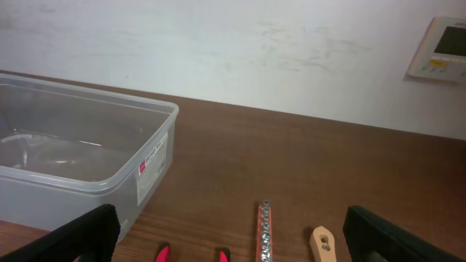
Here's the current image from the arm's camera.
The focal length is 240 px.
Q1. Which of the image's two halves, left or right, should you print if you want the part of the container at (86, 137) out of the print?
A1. Right.

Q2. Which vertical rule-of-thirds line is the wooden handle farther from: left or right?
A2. Left.

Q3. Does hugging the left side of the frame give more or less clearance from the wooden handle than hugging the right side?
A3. More.

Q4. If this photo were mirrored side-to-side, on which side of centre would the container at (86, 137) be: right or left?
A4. Right.

